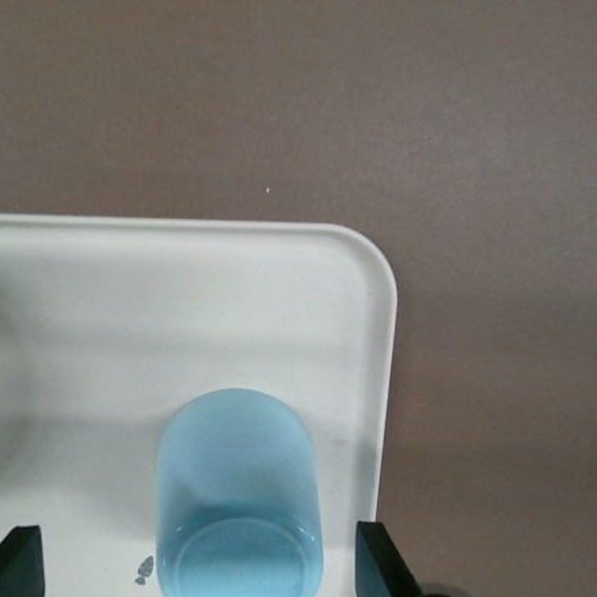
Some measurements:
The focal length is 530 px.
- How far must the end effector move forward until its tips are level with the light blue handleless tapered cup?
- 0.7 cm more.
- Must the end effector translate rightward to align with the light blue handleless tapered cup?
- Yes.
